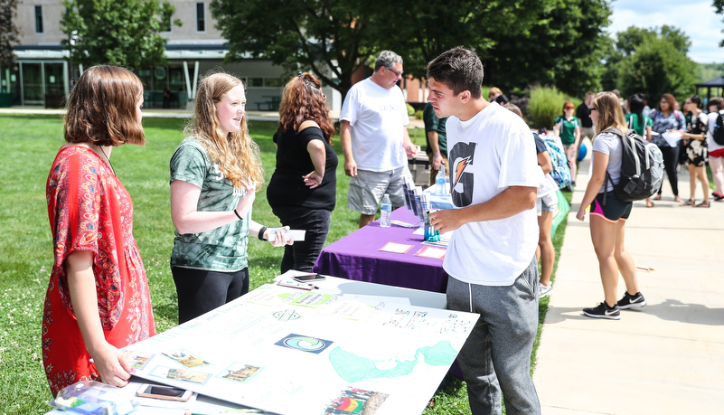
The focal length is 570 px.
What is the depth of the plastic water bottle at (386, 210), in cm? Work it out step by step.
Endpoints: (386, 193), (384, 227)
Physical size: about 26.6 cm
Apparent size = sqrt((386 - 384)^2 + (227 - 193)^2) = 34 px
Depth = focal length * physical size / apparent size = 570 * 26.6 / 34 = 445.9 cm
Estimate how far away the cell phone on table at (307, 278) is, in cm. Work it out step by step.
Endpoints: (294, 280), (324, 276)
Physical size: about 15.7 cm
Apparent size = sqrt((324 - 294)^2 + (280 - 276)^2) = 30 px
Depth = focal length * physical size / apparent size = 570 * 15.7 / 30 = 298.3 cm
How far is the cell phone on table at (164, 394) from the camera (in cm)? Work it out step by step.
Endpoints: (138, 389), (192, 396)
Physical size: about 16.7 cm
Apparent size = sqrt((192 - 138)^2 + (396 - 389)^2) = 54 px
Depth = focal length * physical size / apparent size = 570 * 16.7 / 54 = 176.3 cm
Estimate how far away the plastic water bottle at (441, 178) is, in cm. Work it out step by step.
Endpoints: (442, 164), (442, 196)
Physical size: about 30.6 cm
Apparent size = 196 - 164 = 32 px
Depth = focal length * physical size / apparent size = 570 * 30.6 / 32 = 545.1 cm
